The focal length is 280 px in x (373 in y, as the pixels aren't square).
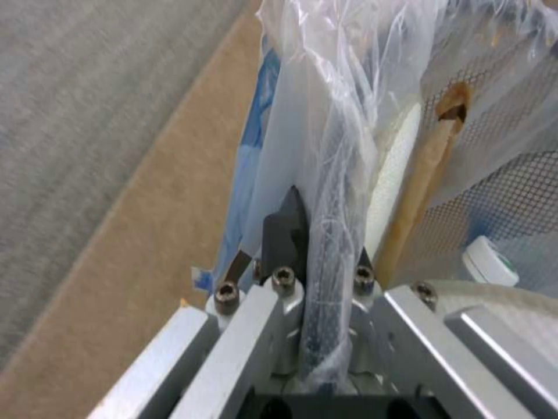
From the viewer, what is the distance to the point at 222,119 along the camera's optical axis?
0.634 m

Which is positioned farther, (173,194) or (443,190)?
(173,194)

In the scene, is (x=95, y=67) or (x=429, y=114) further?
(x=95, y=67)

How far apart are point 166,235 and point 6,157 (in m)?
0.280

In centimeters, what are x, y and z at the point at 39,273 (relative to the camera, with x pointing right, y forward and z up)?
(-35.6, 41.5, -6.7)

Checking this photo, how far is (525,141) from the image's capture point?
0.557 feet

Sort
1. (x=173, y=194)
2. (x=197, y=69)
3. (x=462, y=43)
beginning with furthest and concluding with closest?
(x=197, y=69)
(x=173, y=194)
(x=462, y=43)

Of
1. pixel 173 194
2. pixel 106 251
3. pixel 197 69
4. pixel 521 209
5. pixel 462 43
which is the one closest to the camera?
pixel 462 43

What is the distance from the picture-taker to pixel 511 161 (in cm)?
17.6

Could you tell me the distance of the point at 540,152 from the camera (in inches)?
6.63

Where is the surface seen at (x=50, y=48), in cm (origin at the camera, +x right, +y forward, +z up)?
(-47.4, 57.8, 25.5)

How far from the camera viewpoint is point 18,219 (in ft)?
1.432

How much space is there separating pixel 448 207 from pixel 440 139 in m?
0.053

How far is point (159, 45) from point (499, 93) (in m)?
0.703

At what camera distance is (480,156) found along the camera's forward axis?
0.590 feet

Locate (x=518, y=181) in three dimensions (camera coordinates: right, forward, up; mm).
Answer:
(151, 177, 15)

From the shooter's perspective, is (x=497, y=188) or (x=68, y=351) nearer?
(x=497, y=188)

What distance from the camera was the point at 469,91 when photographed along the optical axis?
16.2 centimetres

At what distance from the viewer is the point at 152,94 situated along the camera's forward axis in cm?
60.7

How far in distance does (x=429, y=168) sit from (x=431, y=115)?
2.3 cm

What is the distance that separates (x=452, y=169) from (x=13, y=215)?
1.924 ft

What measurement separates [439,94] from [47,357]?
49.7 centimetres

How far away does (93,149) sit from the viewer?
0.518 metres
